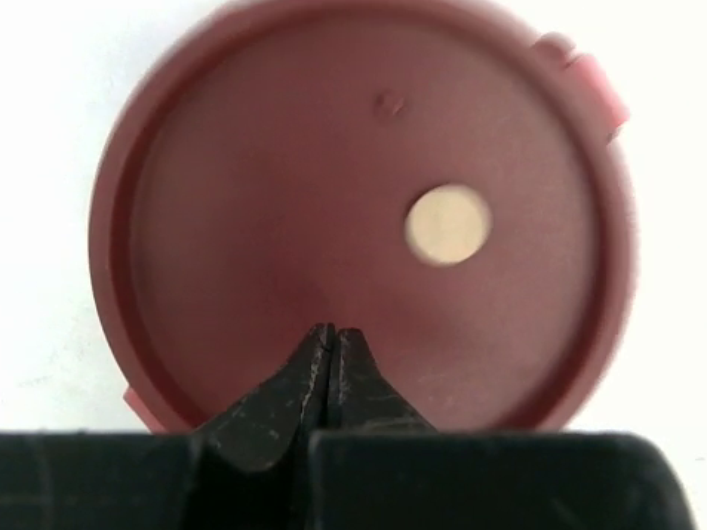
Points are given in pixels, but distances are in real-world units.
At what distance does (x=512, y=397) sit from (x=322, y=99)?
9.7 cm

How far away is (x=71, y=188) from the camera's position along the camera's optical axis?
8.81 inches

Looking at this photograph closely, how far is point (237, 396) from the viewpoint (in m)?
0.167

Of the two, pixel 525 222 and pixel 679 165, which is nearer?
pixel 525 222

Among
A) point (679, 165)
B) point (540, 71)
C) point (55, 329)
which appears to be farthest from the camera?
point (55, 329)

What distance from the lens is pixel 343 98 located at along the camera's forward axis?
0.151 metres

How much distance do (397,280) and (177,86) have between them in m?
0.076

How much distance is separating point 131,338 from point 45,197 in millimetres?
100

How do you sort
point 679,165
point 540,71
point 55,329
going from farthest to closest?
point 55,329
point 679,165
point 540,71

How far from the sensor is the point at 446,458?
0.033 m

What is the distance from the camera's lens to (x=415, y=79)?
0.489 feet

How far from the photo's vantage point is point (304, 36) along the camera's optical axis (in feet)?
0.487

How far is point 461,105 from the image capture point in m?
0.150

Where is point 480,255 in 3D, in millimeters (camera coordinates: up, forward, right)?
(3, 155, 34)

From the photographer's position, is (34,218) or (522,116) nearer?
(522,116)

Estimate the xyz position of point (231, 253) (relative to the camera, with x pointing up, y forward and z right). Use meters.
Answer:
(0.003, 0.160, -0.033)

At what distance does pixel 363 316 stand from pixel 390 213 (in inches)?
1.15

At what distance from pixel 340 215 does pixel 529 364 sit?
6.7 cm

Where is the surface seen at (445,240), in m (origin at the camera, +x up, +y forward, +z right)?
(0.006, 0.154, 0.024)

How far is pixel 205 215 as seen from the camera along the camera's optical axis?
0.520 feet

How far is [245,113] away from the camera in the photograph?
15.3cm

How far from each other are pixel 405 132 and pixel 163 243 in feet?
0.236
